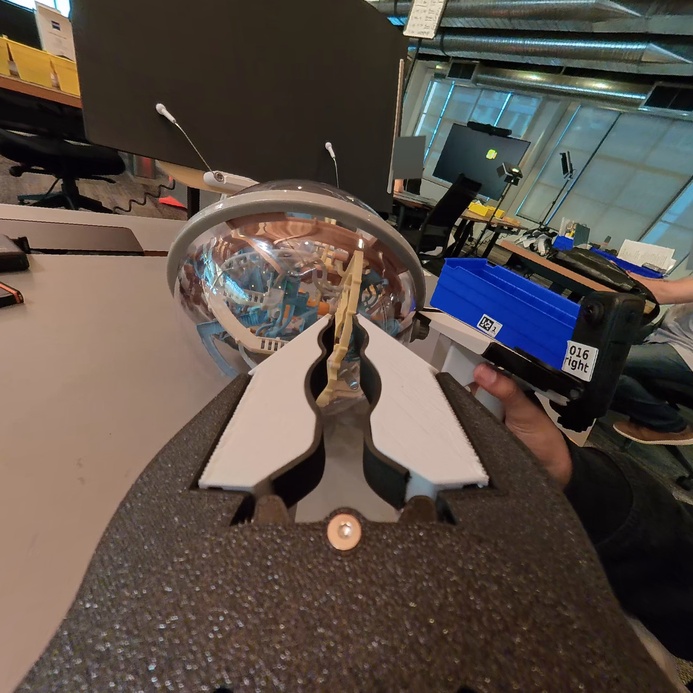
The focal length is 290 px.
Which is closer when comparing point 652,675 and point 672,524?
point 652,675

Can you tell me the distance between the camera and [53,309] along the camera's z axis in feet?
1.007

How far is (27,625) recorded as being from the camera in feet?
0.459

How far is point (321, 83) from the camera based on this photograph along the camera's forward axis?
45.0cm

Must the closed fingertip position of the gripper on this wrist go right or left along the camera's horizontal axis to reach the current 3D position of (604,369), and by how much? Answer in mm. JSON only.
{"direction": "right", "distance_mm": 221}

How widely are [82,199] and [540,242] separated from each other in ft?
8.838

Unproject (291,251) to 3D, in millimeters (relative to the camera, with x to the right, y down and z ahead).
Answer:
(-34, -58, 178)

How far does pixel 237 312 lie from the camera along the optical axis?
0.584ft

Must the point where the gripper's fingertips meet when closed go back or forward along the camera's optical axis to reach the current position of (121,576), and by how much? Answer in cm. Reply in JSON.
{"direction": "back", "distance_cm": 10.3}

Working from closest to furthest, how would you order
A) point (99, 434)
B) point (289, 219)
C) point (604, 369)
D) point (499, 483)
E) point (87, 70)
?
point (499, 483), point (289, 219), point (99, 434), point (604, 369), point (87, 70)

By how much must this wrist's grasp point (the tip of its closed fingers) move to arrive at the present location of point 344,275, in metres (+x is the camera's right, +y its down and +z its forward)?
(-0.001, -0.030, 0.031)

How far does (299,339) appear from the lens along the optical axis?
11.3 centimetres

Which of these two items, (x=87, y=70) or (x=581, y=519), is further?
(x=87, y=70)

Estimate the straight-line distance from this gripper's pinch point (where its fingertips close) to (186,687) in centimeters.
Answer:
13.1

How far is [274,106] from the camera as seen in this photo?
0.422m

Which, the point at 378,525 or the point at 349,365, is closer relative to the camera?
the point at 378,525

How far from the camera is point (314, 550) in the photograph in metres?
0.049

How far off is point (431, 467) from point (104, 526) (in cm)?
21.7

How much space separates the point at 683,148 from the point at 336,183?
300.88 inches

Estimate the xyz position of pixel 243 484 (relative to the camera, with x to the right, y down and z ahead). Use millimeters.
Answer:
(-22, 30, 63)

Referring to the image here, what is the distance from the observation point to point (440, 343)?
11.83 inches

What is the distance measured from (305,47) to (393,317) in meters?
0.478

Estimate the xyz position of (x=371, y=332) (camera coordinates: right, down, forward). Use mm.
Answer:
(10, -5, 117)

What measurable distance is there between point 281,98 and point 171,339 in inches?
15.05

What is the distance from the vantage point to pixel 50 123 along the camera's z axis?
4.027 ft

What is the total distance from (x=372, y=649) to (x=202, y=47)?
55.7 cm

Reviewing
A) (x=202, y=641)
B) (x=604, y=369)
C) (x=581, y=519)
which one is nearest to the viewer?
(x=202, y=641)
